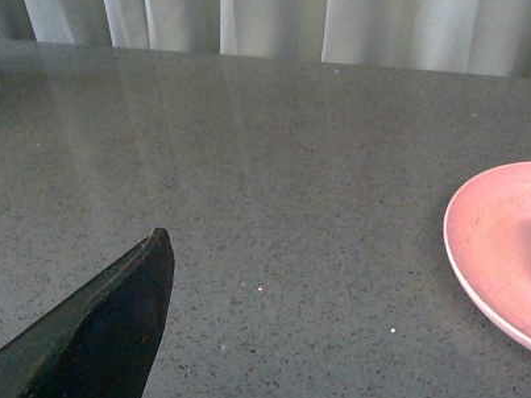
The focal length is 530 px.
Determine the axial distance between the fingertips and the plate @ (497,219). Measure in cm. 29.3
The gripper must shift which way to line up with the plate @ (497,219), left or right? right
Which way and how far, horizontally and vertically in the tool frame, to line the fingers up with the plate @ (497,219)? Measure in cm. right by 14.0 / down by 22.6
